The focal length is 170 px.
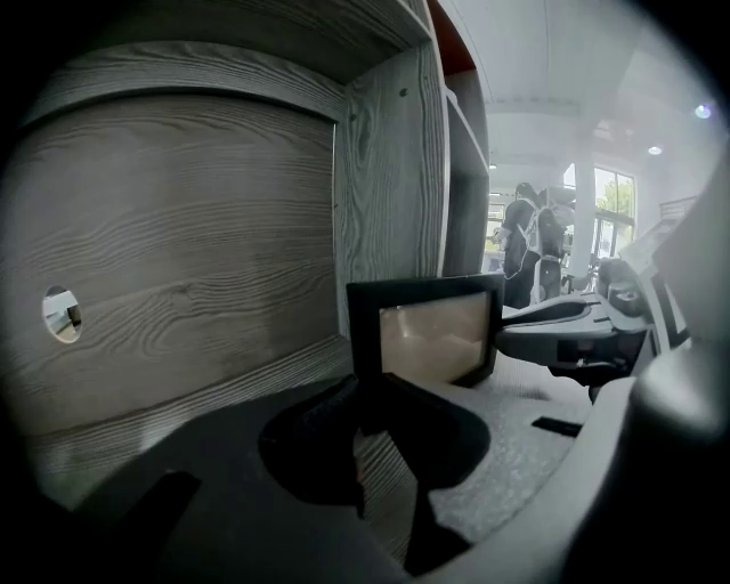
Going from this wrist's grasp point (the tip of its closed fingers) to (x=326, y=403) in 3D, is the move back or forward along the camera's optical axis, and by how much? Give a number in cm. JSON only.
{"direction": "back", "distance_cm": 4.0}

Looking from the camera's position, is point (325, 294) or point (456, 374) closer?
point (456, 374)

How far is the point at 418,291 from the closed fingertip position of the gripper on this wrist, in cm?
5.9

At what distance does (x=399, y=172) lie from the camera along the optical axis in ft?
0.414

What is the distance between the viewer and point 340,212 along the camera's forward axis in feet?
0.611

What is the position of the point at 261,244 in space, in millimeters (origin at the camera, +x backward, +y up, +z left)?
(-150, 45, 102)

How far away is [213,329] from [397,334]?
167 millimetres

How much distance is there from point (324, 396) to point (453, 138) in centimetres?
27.6

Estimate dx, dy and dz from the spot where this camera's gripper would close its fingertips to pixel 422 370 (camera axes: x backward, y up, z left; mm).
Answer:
(-11, -7, -35)

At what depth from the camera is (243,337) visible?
0.153 m

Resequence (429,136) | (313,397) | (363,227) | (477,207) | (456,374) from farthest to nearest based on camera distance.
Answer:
(477,207) → (363,227) → (456,374) → (429,136) → (313,397)

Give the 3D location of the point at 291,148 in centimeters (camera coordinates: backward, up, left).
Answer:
(-13.9, 14.6, 7.7)

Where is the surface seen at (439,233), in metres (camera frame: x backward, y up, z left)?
(-0.118, 0.042, -0.054)

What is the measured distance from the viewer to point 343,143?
0.157 metres

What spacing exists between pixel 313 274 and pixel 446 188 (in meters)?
0.161

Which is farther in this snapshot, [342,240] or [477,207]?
[477,207]

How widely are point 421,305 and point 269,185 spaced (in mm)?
174

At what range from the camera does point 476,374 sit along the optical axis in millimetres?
143

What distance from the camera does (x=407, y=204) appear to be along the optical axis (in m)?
0.130

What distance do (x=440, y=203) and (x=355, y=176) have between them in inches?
3.86

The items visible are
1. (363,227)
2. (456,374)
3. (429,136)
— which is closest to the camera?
(429,136)

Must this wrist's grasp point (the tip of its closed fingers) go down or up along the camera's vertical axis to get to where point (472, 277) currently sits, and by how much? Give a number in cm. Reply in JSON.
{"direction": "up", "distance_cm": 6.4}

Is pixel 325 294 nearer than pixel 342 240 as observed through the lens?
No

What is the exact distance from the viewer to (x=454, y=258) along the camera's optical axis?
345 mm

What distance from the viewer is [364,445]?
10.1 cm

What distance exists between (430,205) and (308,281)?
150mm

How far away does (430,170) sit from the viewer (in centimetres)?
10.9
